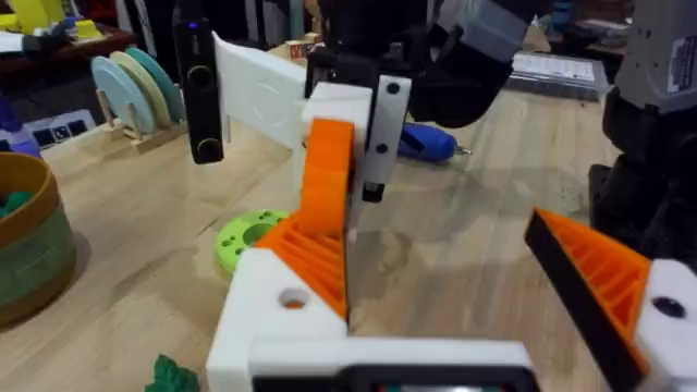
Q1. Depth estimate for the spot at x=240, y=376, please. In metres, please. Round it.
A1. About 0.12 metres

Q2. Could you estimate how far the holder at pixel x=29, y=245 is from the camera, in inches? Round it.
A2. About 12 inches

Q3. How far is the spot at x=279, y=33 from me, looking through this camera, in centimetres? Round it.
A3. About 261 centimetres

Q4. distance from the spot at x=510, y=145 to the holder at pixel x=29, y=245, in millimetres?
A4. About 587 millimetres

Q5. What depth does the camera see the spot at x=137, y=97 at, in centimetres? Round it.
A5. About 53 centimetres

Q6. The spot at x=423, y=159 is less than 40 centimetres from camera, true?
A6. No

